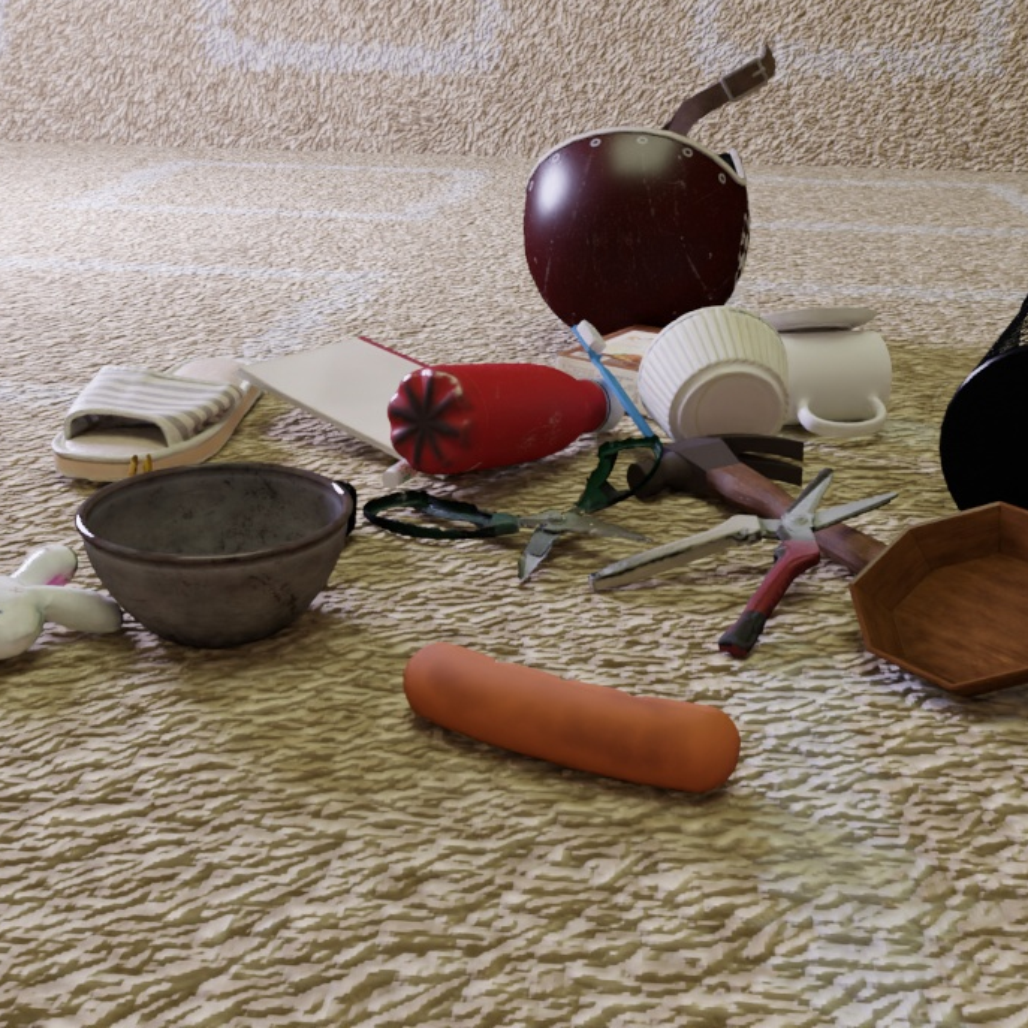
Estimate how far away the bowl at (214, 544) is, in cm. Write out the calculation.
Edges: (74, 522), (356, 522)
Real size parallel to the image plane: about 15.3 cm
Apparent size = 356 - 74 = 282 px
Focal length: about 1370 px
Depth = focal length * real size / apparent size = 1370 * 15.3 / 282 = 74.3 cm
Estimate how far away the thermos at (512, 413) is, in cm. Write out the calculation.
Edges: (390, 428), (608, 399)
Real size parallel to the image plane: about 16.0 cm
Apparent size = sqrt((608 - 390)^2 + (428 - 399)^2) = 220 px
Depth = focal length * real size / apparent size = 1370 * 16.0 / 220 = 99.6 cm
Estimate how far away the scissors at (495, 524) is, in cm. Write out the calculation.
Edges: (367, 521), (662, 449)
Real size parallel to the image plane: about 19.8 cm
Apparent size = sqrt((662 - 367)^2 + (521 - 449)^2) = 304 px
Depth = focal length * real size / apparent size = 1370 * 19.8 / 304 = 89.2 cm
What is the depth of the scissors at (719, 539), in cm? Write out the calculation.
Edges: (593, 586), (896, 494)
Real size parallel to the image plane: about 18.5 cm
Apparent size = sqrt((896 - 593)^2 + (586 - 494)^2) = 317 px
Depth = focal length * real size / apparent size = 1370 * 18.5 / 317 = 80.0 cm
